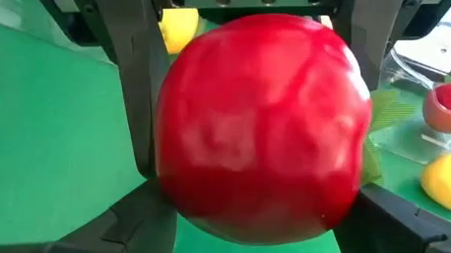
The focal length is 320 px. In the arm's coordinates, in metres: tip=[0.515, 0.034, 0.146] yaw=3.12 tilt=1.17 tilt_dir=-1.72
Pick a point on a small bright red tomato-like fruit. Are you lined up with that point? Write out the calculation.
Small bright red tomato-like fruit: pixel (265, 101)
Where the gripper would land if lowered straight down: (262, 180)
Offset right in the picture ≈ -0.016 m
Offset up in the picture ≈ -0.010 m (as if seen from straight overhead; perspective puts the point's pixel above the landing spot)
Picture right, in the arm's axes = (cos(yaw), sin(yaw)) = (cos(3.12), sin(3.12)) = (-1.000, 0.022)
Picture up, in the arm's axes = (-sin(yaw), cos(yaw)) = (-0.022, -1.000)
Move = offset right · picture right + offset up · picture up = -0.016 · (-1.000, 0.022) + (-0.010) · (-0.022, -1.000) = (0.016, 0.010) m
Goal = tip + move = (0.515, 0.034) + (0.016, 0.010) = (0.531, 0.044) m
Distance to move = √(0.016² + 0.010²) = 0.019 m
Lined up (within 0.02 m)? 0.019 < 0.02, so yes
